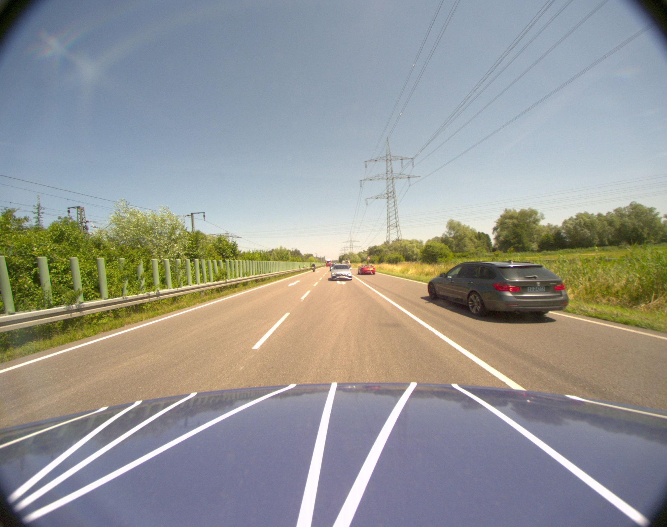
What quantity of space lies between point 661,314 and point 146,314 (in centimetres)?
1517

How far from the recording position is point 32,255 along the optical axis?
690 centimetres

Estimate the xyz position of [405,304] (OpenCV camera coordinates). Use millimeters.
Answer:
(2661, 1443, 8765)

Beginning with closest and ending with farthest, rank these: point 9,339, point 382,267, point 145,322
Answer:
point 9,339 < point 145,322 < point 382,267

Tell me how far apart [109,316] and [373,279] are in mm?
17290

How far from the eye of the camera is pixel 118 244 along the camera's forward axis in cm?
1164

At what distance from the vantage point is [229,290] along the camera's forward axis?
49.6 feet

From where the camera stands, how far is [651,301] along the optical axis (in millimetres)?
6305

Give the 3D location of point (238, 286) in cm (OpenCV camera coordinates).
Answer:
(-664, 138, 1614)

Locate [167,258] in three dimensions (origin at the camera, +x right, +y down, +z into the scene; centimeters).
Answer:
(-894, -39, 1251)

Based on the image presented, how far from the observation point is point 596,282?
313 inches

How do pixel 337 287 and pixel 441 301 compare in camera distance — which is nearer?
pixel 441 301

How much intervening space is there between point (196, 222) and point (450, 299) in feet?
95.0

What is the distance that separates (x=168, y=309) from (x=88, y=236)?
703 cm

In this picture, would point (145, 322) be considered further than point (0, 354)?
Yes

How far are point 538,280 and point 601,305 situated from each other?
2.94ft

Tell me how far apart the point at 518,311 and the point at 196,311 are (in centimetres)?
988

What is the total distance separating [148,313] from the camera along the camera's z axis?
8.34 m

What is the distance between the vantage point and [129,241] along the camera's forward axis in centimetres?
1197

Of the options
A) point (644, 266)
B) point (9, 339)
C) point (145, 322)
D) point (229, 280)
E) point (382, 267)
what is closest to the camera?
point (9, 339)

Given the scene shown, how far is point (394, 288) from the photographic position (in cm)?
1426

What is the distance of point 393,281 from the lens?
1902 centimetres

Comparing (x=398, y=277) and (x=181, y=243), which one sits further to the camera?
(x=398, y=277)
